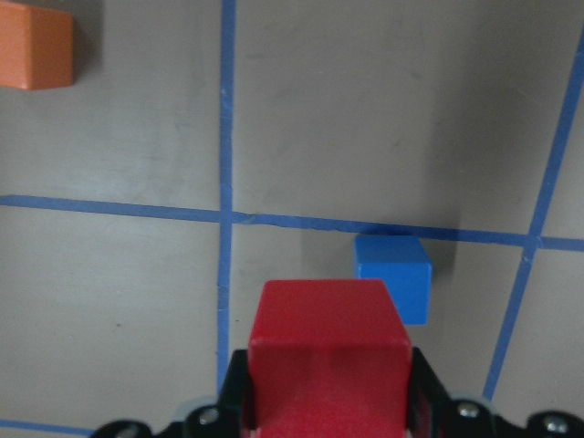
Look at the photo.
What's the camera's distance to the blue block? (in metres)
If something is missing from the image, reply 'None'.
The blue block is at a depth of 0.285 m.
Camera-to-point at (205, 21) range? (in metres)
From where the picture was taken, the point at (205, 21) is about 0.285 m away.
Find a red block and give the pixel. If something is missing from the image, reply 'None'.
(328, 351)
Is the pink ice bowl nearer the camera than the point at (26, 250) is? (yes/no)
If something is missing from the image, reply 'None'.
None
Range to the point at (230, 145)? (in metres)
From the viewpoint of this photo, the point at (230, 145) is 0.312 m away.
